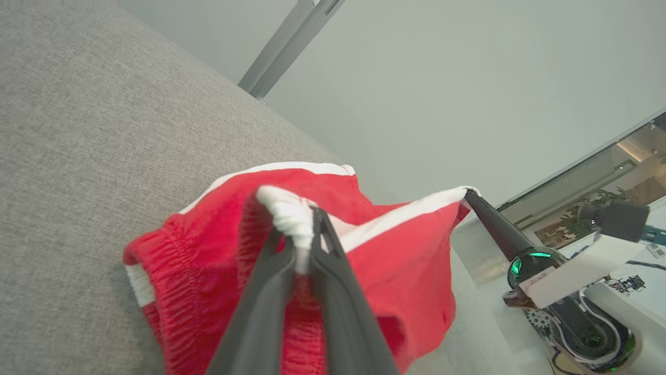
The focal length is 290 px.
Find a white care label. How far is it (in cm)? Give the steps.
Location: (546, 272)
Endpoints: (522, 289), (550, 266)
Apparent size = √((550 - 522)² + (289 - 266)²) = 36 px
Actual size ≈ 3.0 cm
Distance = focal length · actual size / apparent size = 290 · 3.0 / 36 = 24.2 cm
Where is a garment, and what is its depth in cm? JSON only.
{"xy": [190, 259], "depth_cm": 13.9}
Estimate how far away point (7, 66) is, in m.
0.143
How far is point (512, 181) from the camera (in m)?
0.971
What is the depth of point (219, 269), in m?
0.137
